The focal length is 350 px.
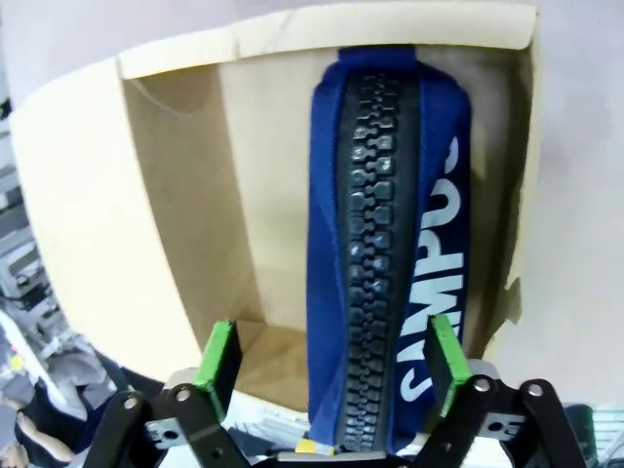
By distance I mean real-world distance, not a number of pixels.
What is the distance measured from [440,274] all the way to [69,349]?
2359 mm

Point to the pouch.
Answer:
(391,245)

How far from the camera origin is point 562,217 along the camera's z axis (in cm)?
18.0

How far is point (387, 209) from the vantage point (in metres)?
0.114

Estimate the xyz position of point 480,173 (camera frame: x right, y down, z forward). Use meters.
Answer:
(0.098, -0.040, 0.188)

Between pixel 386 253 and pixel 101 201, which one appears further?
pixel 101 201

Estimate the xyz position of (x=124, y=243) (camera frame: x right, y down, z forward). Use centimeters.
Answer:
(-11.8, 0.1, 20.4)

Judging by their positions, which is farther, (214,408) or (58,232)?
(58,232)

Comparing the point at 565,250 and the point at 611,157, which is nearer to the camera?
the point at 611,157

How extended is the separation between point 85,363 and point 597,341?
98.70 inches

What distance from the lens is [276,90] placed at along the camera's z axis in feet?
0.689

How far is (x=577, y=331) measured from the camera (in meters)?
0.208

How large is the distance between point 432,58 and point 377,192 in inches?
4.29

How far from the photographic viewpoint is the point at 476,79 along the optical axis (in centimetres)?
16.4

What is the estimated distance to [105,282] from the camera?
235mm

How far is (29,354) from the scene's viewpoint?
4.563 ft

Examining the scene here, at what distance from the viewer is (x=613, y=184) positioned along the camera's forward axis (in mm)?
156

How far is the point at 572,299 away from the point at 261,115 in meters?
0.249
